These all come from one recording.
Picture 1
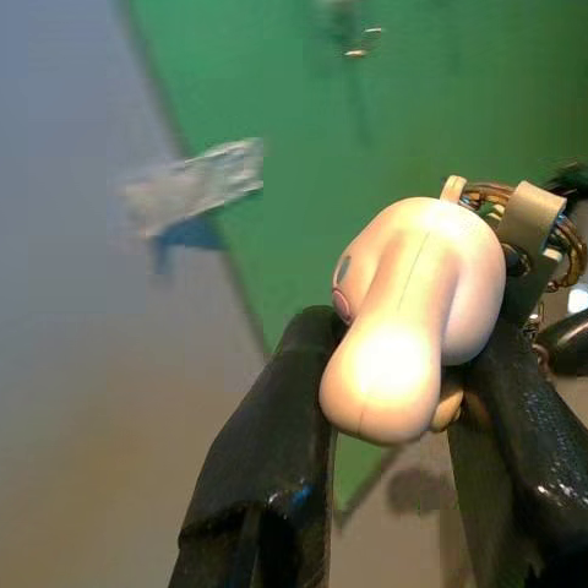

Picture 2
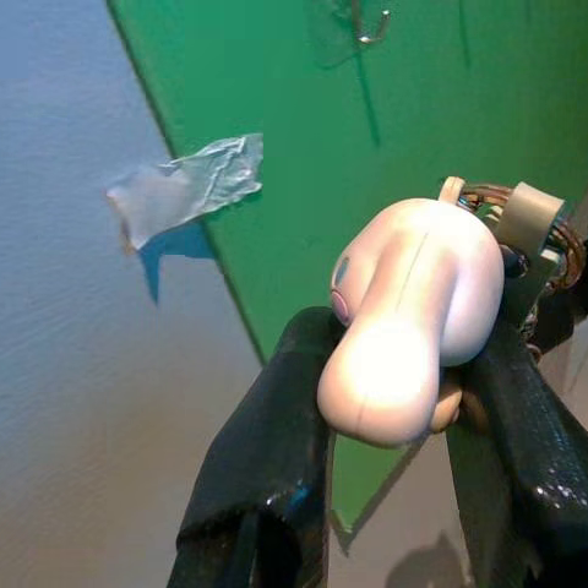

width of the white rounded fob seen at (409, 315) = 0.025 metres.
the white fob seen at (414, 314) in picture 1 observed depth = 0.068 metres.
